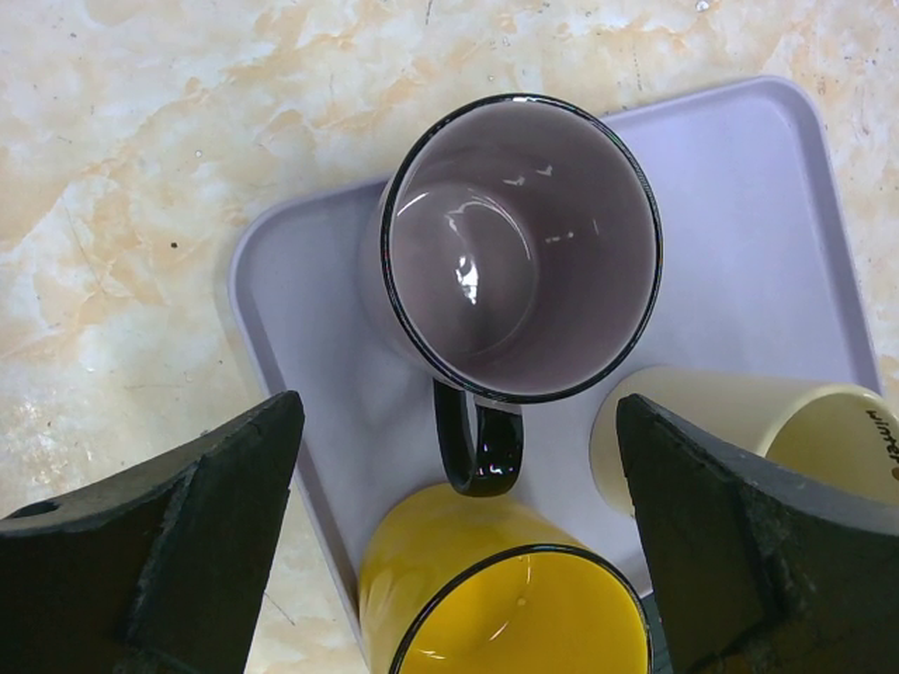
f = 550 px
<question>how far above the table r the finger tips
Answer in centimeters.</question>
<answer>I'd estimate 9.1 centimeters.</answer>
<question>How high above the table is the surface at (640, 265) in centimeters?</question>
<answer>Its height is 8.4 centimeters.</answer>
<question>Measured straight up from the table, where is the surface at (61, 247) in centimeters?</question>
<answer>Its height is 0.0 centimeters.</answer>
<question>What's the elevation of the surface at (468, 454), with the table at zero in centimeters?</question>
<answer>Its height is 7.0 centimeters.</answer>
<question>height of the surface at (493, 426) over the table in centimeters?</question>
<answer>It's 7.7 centimeters up.</answer>
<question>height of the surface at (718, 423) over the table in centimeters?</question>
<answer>Its height is 6.9 centimeters.</answer>
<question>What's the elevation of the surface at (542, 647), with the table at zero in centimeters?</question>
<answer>Its height is 3.7 centimeters.</answer>
